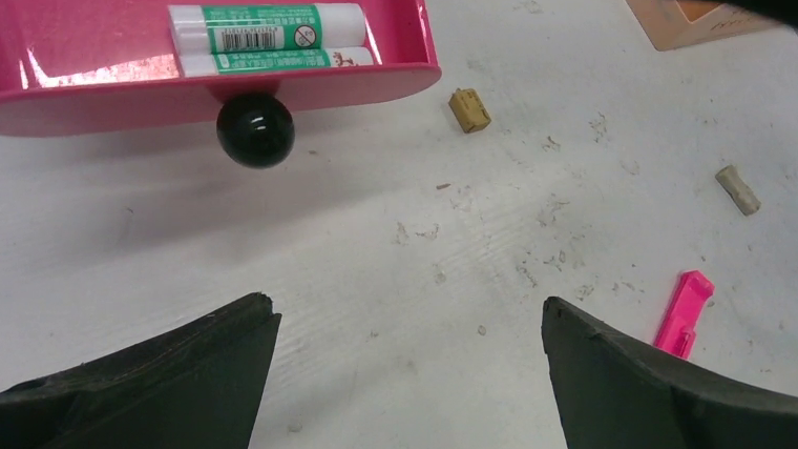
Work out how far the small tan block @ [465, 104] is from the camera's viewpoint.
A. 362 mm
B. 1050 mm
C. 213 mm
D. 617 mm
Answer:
A. 362 mm
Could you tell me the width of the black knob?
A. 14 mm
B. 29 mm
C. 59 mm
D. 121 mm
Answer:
B. 29 mm
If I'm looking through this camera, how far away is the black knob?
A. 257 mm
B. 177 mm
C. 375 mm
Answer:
B. 177 mm
